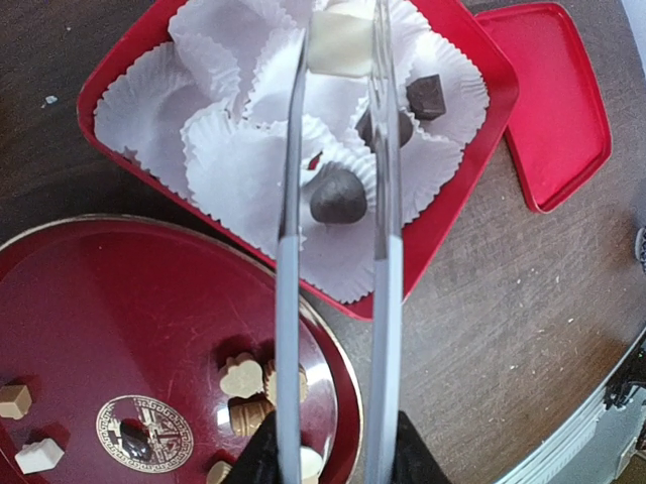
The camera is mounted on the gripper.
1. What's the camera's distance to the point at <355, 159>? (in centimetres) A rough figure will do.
~19 centimetres
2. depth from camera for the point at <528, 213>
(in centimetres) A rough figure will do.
~27 centimetres
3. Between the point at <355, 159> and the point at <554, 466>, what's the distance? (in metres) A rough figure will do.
~0.55 metres
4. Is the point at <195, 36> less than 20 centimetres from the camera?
yes
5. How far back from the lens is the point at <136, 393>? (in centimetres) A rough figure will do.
~18 centimetres
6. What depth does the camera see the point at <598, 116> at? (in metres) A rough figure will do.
~0.29 metres
